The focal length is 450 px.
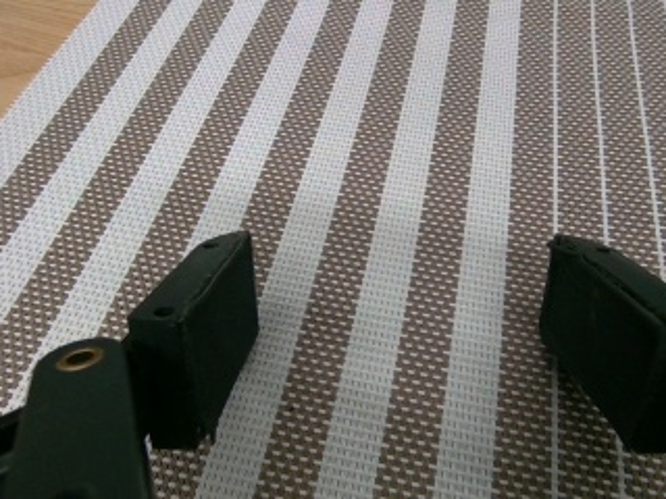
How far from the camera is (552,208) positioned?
11.8 centimetres

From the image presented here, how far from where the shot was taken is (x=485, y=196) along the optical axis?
0.398ft

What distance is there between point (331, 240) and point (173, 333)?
5.9 cm

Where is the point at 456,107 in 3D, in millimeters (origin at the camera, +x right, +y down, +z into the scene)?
(39, -44, 138)

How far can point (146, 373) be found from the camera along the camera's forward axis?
2.62 inches

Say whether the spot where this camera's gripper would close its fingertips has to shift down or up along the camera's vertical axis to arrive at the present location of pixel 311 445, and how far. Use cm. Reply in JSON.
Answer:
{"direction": "down", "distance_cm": 3.4}

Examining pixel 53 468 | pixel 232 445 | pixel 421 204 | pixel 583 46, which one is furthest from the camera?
pixel 583 46

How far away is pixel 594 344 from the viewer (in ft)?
0.238

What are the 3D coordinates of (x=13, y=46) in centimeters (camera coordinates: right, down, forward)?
(-10.7, -6.8, 15.9)

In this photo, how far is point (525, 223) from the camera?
0.383 feet

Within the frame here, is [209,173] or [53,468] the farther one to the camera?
[209,173]

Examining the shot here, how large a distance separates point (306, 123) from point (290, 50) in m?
0.034

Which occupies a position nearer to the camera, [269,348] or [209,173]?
[269,348]

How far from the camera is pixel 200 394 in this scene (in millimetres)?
69

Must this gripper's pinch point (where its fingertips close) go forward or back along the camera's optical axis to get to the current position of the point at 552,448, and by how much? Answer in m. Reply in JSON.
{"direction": "back", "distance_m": 0.021}

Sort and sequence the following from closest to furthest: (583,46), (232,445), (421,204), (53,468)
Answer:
(53,468) → (232,445) → (421,204) → (583,46)

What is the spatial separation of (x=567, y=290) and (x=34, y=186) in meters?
0.136

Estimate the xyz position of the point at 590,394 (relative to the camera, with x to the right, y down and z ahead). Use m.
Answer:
(0.044, 0.025, 0.074)

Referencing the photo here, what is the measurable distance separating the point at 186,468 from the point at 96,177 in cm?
8.2

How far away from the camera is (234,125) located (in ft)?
0.450

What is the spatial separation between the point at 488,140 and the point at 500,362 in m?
0.066

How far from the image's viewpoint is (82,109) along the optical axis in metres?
0.143

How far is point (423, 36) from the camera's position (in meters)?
0.154

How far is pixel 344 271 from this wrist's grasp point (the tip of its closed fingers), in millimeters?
14

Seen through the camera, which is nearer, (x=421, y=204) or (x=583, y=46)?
(x=421, y=204)

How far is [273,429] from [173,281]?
0.041 meters

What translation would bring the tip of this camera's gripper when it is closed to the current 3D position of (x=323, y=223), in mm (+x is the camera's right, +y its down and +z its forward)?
(-19, -13, 8)
